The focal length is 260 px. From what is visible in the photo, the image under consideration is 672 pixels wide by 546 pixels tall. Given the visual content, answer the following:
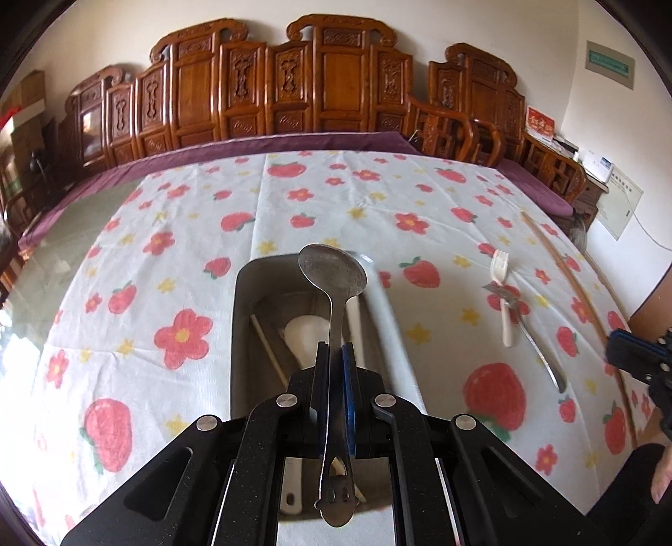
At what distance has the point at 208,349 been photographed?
0.721 ft

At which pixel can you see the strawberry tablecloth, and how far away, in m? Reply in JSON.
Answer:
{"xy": [177, 252], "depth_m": 0.307}

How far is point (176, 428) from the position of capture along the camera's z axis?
0.165 metres

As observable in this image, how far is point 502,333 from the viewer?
0.250m

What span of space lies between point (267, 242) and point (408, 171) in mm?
370

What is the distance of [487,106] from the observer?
39.76 inches

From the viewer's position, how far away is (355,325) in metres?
0.238

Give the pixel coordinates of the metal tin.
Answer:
[242, 319]

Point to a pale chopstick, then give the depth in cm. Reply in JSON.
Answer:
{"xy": [269, 349], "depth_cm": 22.1}

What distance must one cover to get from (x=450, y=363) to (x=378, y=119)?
1211mm

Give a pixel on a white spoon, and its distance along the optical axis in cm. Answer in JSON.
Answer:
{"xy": [307, 332], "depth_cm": 20.6}

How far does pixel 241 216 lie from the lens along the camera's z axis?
14.34 inches

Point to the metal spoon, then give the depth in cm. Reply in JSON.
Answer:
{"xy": [334, 273], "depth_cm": 15.2}

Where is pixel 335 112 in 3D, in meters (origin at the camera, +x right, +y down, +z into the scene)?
(-0.002, -0.809, 1.014)

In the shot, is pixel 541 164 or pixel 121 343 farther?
pixel 541 164

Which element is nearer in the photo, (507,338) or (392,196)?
(507,338)

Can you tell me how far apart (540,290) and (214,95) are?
137.0 cm

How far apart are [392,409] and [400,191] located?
438mm

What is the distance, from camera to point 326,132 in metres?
1.066

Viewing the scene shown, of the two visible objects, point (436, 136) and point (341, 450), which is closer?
point (341, 450)

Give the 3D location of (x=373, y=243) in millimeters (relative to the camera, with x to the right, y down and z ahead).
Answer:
(50, -56, 336)

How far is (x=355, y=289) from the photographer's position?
0.149 m
